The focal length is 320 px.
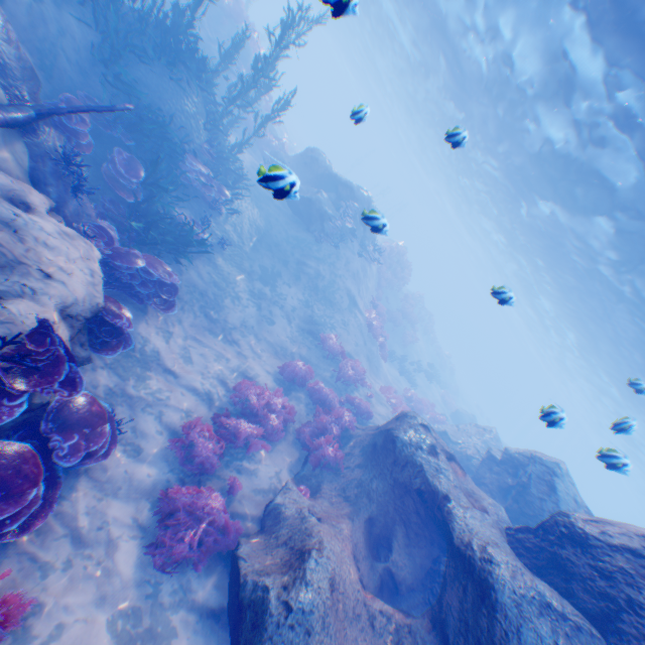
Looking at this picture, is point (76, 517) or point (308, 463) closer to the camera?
point (76, 517)

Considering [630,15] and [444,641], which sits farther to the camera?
[630,15]

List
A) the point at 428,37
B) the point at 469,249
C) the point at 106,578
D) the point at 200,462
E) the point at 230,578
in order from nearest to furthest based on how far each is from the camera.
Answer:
the point at 106,578 → the point at 230,578 → the point at 200,462 → the point at 428,37 → the point at 469,249

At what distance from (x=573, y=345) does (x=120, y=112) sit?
39.1 metres

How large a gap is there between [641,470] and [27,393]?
5562cm

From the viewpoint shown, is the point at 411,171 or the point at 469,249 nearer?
the point at 469,249

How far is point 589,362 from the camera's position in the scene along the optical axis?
30734mm

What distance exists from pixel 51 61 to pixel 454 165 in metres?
33.0

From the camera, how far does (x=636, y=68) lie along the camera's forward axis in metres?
9.05

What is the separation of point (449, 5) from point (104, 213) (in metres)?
18.8

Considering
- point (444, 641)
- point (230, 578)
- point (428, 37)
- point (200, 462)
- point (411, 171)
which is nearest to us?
point (444, 641)

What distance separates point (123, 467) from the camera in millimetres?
6461

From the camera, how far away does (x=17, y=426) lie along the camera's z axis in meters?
4.88

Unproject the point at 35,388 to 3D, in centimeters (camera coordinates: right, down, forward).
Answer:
(-356, 82, 400)

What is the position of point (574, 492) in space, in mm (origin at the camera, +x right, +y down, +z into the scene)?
(8183, 5504, 10453)

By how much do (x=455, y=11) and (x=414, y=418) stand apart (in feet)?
63.2

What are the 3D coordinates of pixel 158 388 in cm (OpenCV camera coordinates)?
(-417, 168, 821)

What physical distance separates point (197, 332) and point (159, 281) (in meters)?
2.47

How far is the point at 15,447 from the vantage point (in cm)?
411

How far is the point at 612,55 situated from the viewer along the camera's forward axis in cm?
951

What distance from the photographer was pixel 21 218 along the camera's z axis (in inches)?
196

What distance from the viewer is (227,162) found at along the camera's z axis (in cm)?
1381

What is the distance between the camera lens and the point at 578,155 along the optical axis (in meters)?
13.7
